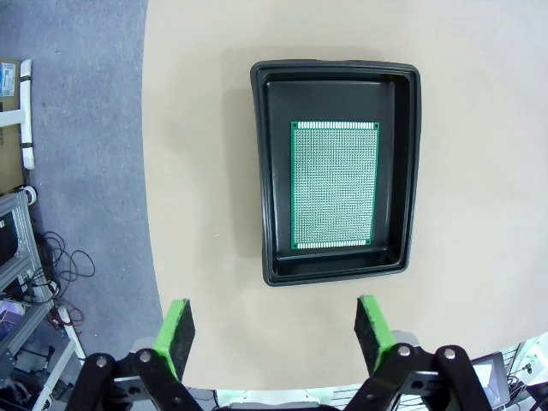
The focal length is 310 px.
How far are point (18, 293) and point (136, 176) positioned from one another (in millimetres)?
854

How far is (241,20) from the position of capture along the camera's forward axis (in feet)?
0.73

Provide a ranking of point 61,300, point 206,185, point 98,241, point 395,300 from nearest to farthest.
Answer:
point 206,185 < point 395,300 < point 98,241 < point 61,300

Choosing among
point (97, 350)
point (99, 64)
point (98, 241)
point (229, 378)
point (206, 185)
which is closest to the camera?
point (206, 185)

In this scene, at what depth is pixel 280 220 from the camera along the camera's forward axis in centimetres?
28.1

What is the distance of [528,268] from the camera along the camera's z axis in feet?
1.10

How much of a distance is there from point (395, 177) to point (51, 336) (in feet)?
6.71

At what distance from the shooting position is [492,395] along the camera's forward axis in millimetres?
523

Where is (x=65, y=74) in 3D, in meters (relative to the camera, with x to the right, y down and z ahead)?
(-0.840, -0.545, 0.955)

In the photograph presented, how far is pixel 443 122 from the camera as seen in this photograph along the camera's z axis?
10.25 inches

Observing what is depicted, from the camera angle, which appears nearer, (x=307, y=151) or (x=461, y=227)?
(x=307, y=151)

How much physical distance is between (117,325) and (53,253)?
497 mm

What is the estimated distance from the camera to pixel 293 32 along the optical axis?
0.748 feet

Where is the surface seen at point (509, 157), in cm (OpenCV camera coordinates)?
(27.0, -5.9, 27.6)

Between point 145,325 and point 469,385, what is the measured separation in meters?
1.58

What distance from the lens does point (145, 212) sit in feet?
3.88

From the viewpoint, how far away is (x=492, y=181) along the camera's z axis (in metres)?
0.28

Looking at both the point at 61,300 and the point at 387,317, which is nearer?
the point at 387,317

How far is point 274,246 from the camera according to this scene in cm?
27.5

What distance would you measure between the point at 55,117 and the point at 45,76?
0.624 ft

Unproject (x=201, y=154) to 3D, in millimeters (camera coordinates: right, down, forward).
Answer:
(-63, -47, 259)

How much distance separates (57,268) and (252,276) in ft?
4.72
